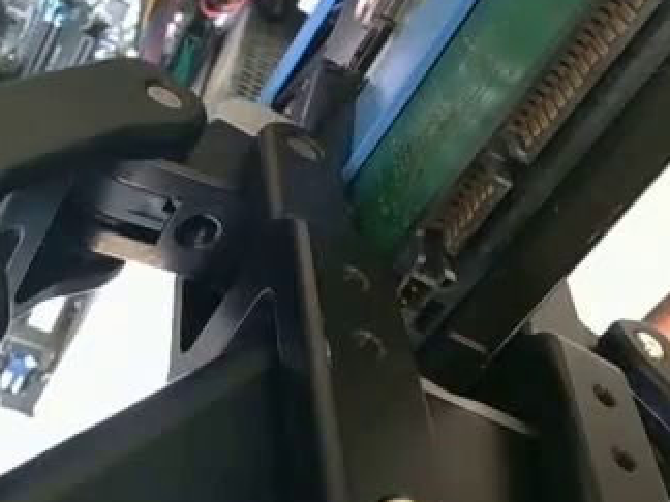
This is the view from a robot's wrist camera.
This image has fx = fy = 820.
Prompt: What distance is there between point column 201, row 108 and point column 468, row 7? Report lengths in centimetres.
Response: 4.1 centimetres

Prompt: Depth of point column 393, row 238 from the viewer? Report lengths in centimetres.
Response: 11.2 centimetres

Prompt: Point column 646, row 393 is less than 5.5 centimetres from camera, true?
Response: no

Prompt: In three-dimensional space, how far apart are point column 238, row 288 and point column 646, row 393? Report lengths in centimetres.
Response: 5.8 centimetres

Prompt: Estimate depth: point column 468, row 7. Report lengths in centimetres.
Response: 11.5 centimetres

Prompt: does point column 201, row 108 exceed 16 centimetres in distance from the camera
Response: no

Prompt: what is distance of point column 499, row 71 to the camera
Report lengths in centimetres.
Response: 10.4 centimetres

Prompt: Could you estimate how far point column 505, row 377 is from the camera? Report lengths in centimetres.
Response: 11.2 centimetres

